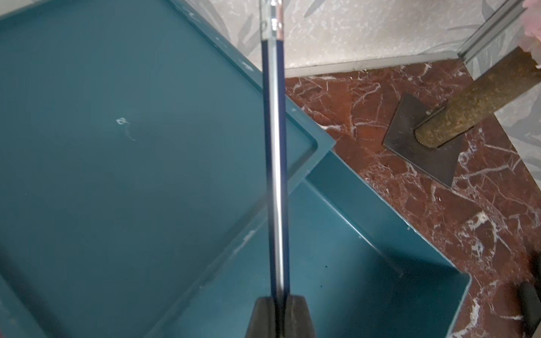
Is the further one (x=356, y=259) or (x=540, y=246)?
(x=540, y=246)

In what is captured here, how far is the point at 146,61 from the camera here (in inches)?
6.80

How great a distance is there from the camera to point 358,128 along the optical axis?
0.464 metres

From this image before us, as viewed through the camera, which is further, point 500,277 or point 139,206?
point 500,277

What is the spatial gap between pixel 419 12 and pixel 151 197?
1.908 ft

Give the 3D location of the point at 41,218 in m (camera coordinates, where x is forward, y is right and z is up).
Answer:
(0.130, -0.114, -0.023)

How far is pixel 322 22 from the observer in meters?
0.437

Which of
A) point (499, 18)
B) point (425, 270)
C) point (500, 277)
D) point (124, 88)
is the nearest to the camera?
point (124, 88)

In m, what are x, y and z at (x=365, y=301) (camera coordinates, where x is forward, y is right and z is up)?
(0.213, 0.082, -0.107)

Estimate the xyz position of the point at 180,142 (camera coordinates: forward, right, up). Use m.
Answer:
(0.156, -0.055, 0.015)

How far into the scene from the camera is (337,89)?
488mm

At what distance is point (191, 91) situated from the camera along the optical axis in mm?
171

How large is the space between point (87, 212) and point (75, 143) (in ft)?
0.129

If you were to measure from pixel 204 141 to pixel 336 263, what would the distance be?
0.485 ft

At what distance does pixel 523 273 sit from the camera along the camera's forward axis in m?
0.416

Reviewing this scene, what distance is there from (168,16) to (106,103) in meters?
0.079

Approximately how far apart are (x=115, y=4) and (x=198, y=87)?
8.6cm

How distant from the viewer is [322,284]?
0.210 metres

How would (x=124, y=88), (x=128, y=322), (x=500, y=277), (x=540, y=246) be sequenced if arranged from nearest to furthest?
(x=128, y=322) < (x=124, y=88) < (x=500, y=277) < (x=540, y=246)

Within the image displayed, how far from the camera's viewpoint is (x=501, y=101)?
33.8 cm

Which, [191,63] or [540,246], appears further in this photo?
[540,246]

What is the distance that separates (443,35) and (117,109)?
68.5cm

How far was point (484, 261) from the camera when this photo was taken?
16.19 inches
